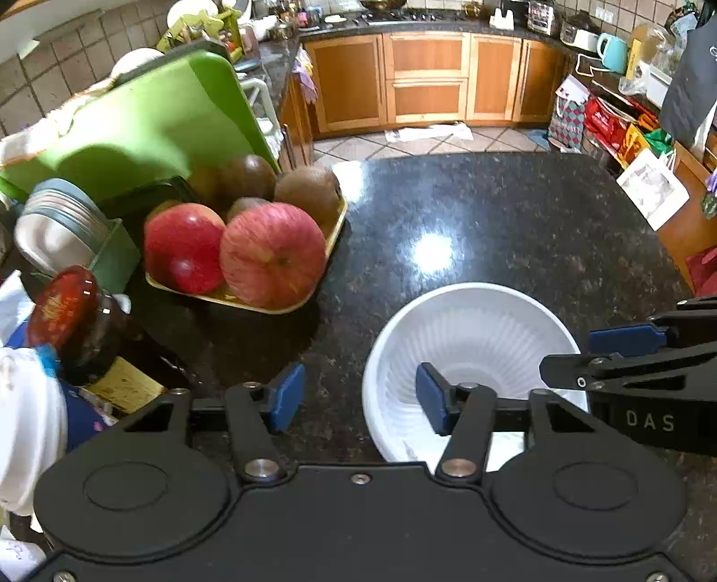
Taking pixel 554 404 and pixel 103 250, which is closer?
pixel 554 404

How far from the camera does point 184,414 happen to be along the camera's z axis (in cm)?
7.6

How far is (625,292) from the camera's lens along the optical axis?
0.818ft

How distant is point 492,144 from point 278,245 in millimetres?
2383

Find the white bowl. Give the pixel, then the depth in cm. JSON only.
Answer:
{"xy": [471, 340], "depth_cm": 21.3}

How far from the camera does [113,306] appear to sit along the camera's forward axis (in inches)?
6.36

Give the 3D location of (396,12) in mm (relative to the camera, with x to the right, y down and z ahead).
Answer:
(244, -1942, 1710)

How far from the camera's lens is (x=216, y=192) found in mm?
314

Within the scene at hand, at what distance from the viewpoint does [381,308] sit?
10.43 inches

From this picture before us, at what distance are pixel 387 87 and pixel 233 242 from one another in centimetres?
223.0

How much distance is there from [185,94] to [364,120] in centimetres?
217.7

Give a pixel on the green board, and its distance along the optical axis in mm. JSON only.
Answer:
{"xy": [148, 126], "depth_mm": 283}

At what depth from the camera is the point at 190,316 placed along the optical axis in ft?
0.903

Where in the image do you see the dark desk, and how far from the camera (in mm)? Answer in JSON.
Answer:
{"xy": [493, 215], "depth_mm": 315}

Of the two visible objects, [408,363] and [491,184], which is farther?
[491,184]

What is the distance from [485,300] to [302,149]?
5.092ft

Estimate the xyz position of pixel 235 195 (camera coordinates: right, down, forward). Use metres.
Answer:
(-0.127, -0.097, 0.310)

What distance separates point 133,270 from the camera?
318mm

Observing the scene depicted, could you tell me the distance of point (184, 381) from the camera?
235 mm

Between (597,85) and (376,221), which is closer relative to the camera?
(376,221)
